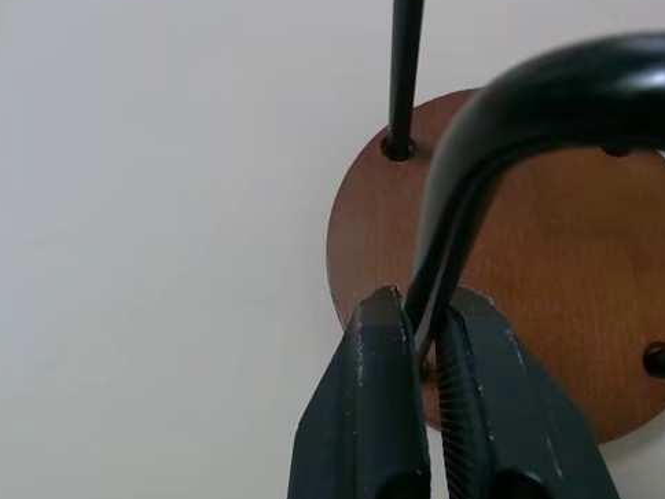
[request] How much extra depth does the surface at column 282, row 298 have over the surface at column 411, row 341? Use cm. Reply in plain English.
[reply] About 7.9 centimeters further away.
[request] How much extra depth does the surface at column 632, row 439 have over the surface at column 371, row 353? Use cm. Reply in plain English.
[reply] About 7.1 centimeters further away.
[request] How much extra depth does the surface at column 635, row 415 have over the surface at column 515, row 340? Use cm. Reply in plain English.
[reply] About 7.0 centimeters further away.
[request] Depth reading at the surface at column 318, row 220? Use cm. Reply in plain English.
[reply] Maybe 15.9 centimeters.
